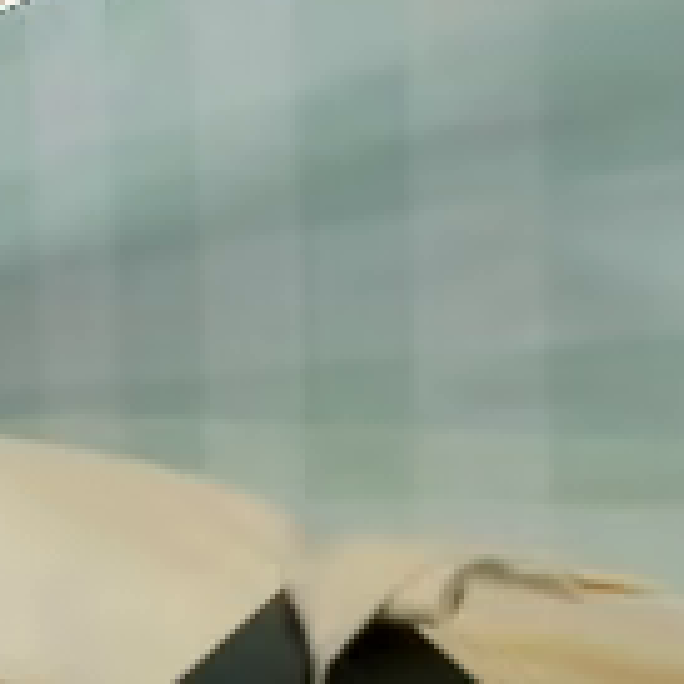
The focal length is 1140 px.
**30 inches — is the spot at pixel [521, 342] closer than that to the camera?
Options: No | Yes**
Yes

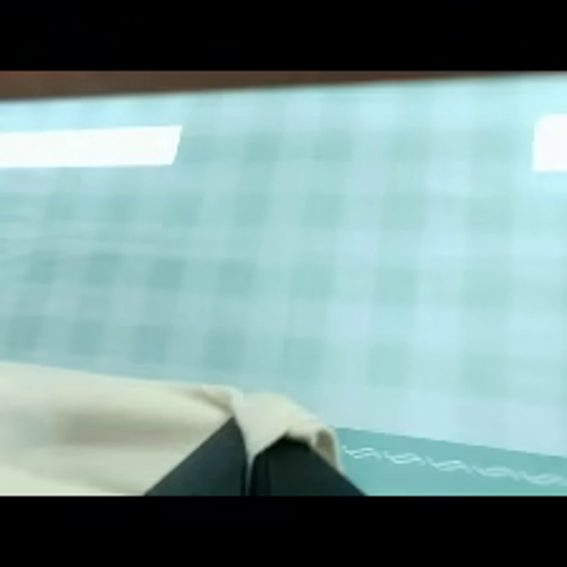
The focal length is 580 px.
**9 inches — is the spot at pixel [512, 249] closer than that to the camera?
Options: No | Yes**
No

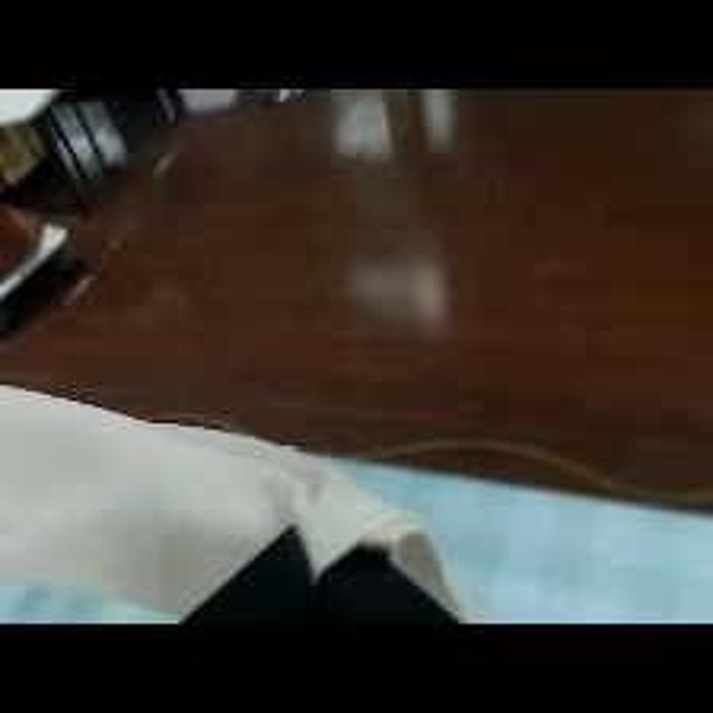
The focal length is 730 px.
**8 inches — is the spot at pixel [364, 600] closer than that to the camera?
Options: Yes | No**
Yes

